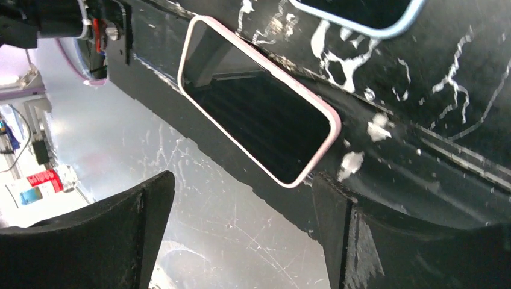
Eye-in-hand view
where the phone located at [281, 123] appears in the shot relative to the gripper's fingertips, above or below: above
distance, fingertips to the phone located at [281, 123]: 6.2 cm
